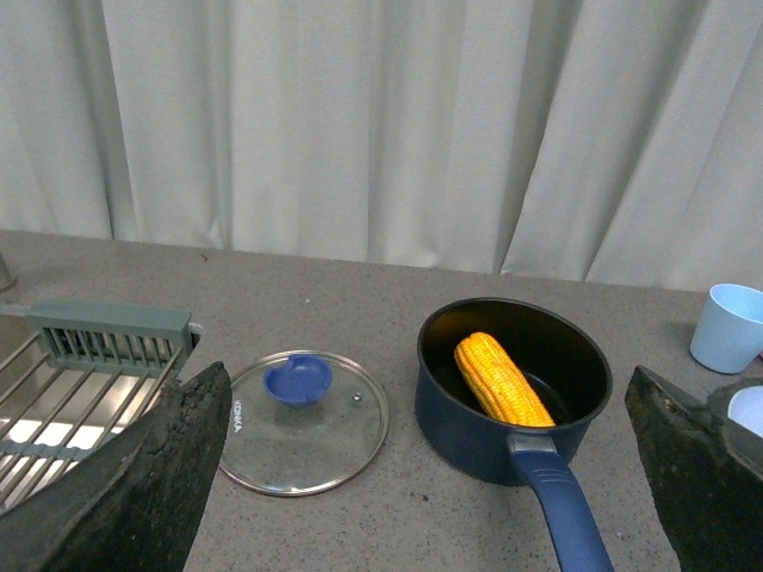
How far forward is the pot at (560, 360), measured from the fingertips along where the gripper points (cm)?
About 29.9 cm.
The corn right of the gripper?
Yes.
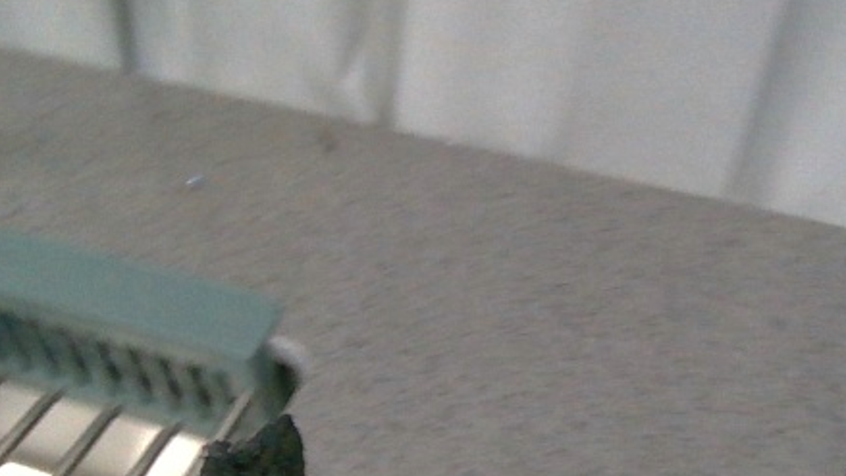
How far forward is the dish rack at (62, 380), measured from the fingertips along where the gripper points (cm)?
About 24.0 cm.
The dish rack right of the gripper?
No.
